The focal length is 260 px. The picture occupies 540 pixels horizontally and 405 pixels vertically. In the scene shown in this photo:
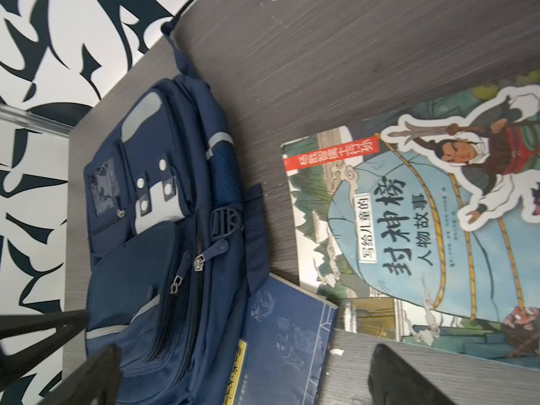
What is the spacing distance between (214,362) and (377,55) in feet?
1.077

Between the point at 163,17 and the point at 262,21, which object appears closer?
the point at 262,21

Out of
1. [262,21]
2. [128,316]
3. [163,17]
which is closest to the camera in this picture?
[128,316]

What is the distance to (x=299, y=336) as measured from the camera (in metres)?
0.256

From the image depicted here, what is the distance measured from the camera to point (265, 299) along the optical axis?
0.284 metres

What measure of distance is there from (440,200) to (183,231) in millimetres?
248

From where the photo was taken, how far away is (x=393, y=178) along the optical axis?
0.220 metres

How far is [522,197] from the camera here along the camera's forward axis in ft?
0.599

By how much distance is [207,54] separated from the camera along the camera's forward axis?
1.308 feet

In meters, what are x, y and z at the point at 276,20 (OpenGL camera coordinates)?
(0.006, 0.212, -0.328)

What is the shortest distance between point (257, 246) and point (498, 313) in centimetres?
20.0

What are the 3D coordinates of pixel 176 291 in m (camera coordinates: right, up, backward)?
(-0.101, -0.089, -0.268)

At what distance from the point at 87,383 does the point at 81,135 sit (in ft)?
2.674

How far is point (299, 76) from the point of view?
30.0 cm

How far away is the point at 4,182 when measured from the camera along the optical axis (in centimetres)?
62.2

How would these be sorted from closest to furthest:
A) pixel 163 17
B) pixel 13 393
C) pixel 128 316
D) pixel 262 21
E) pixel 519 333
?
1. pixel 519 333
2. pixel 128 316
3. pixel 262 21
4. pixel 163 17
5. pixel 13 393

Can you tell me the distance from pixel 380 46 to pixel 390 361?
0.845 feet

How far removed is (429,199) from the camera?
208 mm

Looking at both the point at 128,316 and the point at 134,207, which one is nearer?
the point at 128,316

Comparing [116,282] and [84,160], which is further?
[84,160]

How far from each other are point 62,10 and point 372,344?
2.224 feet

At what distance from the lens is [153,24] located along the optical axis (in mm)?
497

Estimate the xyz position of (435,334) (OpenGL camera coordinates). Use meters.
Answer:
(0.124, -0.094, -0.205)
